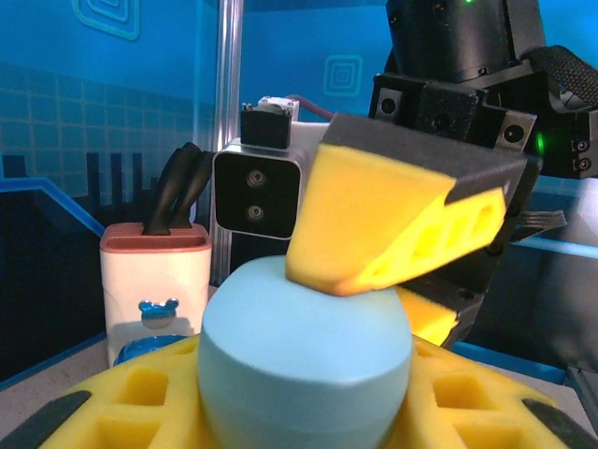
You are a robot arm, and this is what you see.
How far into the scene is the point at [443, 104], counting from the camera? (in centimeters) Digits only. 12.2
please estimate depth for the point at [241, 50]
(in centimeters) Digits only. 78.6
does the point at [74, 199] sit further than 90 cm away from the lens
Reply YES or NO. NO
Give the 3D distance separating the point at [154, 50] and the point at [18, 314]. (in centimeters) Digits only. 47.2
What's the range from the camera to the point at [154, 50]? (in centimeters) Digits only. 63.4
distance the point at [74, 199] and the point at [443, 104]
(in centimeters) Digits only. 57.6
